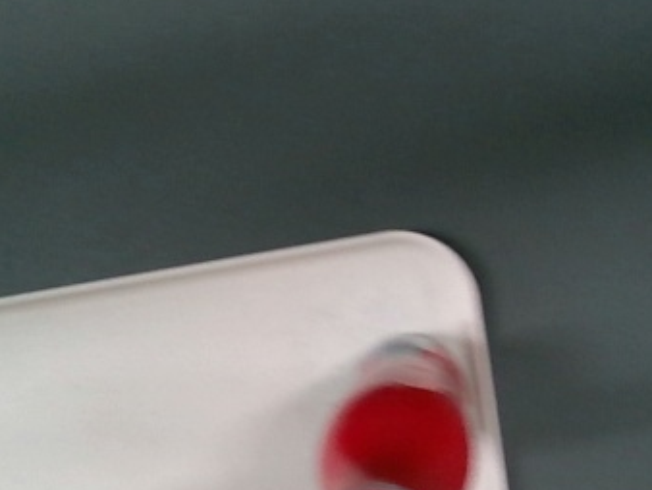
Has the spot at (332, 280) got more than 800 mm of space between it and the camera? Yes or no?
No.
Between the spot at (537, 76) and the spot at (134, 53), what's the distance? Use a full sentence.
The Euclidean distance from the spot at (537, 76) to the spot at (134, 53) measures 177 mm.
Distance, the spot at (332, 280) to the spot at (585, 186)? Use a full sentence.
The spot at (332, 280) and the spot at (585, 186) sit about 119 mm from each other.
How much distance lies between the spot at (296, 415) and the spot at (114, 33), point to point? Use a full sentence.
The distance from the spot at (296, 415) to the spot at (114, 33) is 188 mm.
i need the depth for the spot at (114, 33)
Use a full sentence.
The spot at (114, 33) appears at a camera distance of 346 mm.
